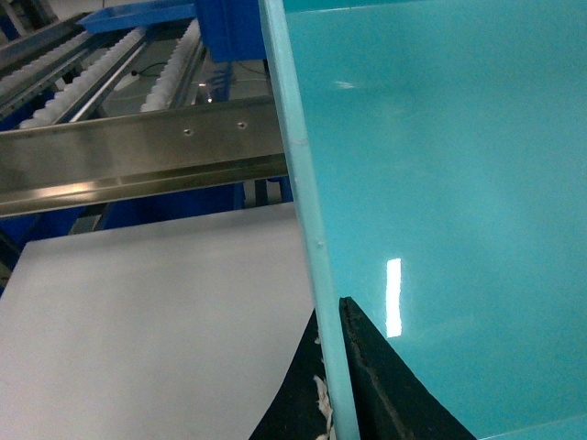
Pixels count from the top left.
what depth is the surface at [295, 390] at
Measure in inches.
Approx. 2.6 inches.
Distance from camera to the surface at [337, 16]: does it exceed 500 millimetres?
No.
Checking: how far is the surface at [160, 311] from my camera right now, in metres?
Approx. 0.452 metres.
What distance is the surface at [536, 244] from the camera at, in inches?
Approx. 7.3 inches.
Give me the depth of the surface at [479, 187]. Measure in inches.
Approx. 7.4 inches.
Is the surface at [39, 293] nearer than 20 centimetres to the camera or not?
No.
